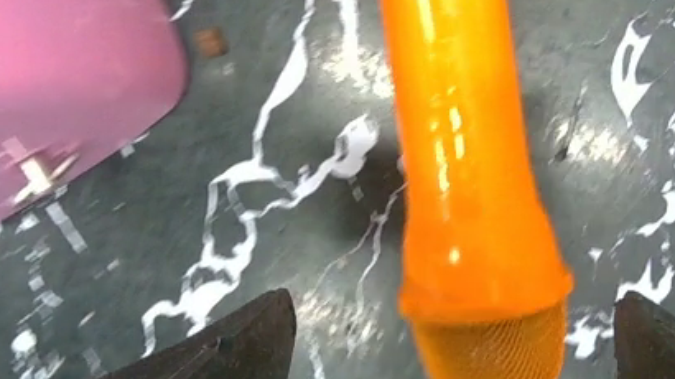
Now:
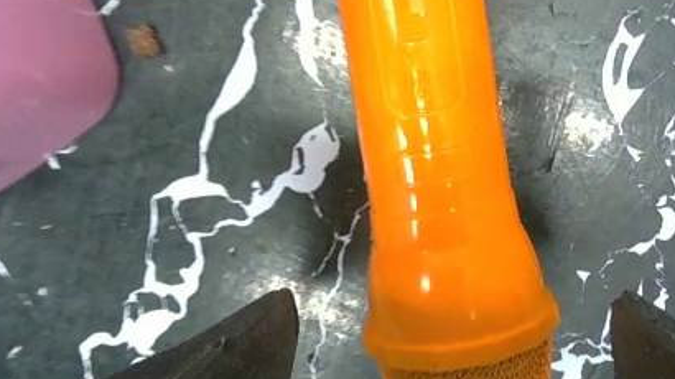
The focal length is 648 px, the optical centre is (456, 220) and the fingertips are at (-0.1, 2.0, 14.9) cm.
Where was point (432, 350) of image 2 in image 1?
[459, 306]
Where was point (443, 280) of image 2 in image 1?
[470, 246]
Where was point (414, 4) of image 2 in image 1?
[446, 6]
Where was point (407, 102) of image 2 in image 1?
[439, 91]
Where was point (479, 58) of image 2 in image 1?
[503, 54]
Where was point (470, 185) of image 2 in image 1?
[493, 164]
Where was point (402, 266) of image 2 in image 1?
[434, 233]
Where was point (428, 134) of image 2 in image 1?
[457, 119]
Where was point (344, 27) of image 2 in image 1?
[385, 25]
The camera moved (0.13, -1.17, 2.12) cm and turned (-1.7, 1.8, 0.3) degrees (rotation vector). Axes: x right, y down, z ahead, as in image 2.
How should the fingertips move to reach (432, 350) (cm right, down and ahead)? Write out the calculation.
In image 1: (459, 306)
Lens distortion: small
Without the rotation = (459, 306) rotated by (1.7, -1.8, -0.3) degrees = (439, 287)
Disparity in y = 287 - 350 = -63 px
Pixels from centre = 287 - 220 = 67 px
Depth = (focal length × move down - pixels from centre × move ahead) / disparity = (648 × (-1.17) - 67 × 2.12) / (-63) = (-758.16 - 142.04) / (-63) = -900.2 / (-63) = 14.3 cm
Right of the camera = (x - centre x) × depth / focal length = (432 - 456) × 14.3 / 648 = -0.5 cm
Down from the camera = (y - centre y) × depth / focal length = (350 - 220) × 14.3 / 648 = 2.9 cm
From the fingertips = (right, down, depth) - fingertips = (-0.5, 2.9, 14.3) - (-0.1, 2.0, 14.9) = (-0.4, 0.9, -0.6) cm
Between the fingers? yes
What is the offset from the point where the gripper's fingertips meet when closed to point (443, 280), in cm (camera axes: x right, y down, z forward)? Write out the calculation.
In image 1: (470, 246)
Lens distortion: small
Without the rotation = (470, 246) rotated by (1.7, -1.8, -0.3) degrees = (450, 227)
Disparity in y = 227 - 280 = -53 px
Pixels from centre = 227 - 220 = 7 px
Depth = (focal length × move down - pixels from centre × move ahead) / disparity = (648 × (-1.17) - 7 × 2.12) / (-53) = (-758.16 - 14.84) / (-53) = -773 / (-53) = 14.6 cm
Right of the camera = (x - centre x) × depth / focal length = (443 - 456) × 14.6 / 648 = -0.3 cm
Down from the camera = (y - centre y) × depth / focal length = (280 - 220) × 14.6 / 648 = 1.4 cm
From the fingertips = (right, down, depth) - fingertips = (-0.3, 1.4, 14.6) - (-0.1, 2.0, 14.9) = (-0.2, -0.6, -0.3) cm
Between the fingers? yes
